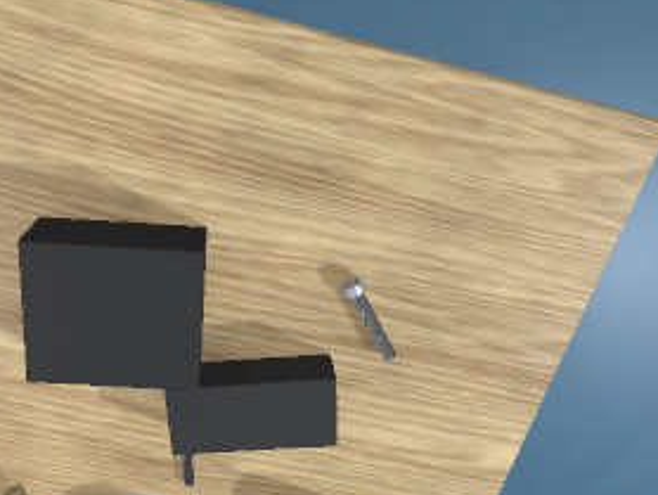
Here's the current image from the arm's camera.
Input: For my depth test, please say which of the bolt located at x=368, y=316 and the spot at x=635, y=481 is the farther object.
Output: The spot at x=635, y=481
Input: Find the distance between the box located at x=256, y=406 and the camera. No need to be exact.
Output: 40 centimeters
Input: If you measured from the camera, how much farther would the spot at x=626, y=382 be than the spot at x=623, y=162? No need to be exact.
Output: 82 centimeters
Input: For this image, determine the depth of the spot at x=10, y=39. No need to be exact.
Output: 36 centimeters
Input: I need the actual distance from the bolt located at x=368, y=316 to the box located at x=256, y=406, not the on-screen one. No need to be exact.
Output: 8 centimeters
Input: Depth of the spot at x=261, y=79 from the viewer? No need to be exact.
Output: 38 centimeters
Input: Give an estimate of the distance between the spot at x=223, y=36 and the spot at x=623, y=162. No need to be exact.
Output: 22 centimeters
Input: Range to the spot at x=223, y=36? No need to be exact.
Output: 37 centimeters
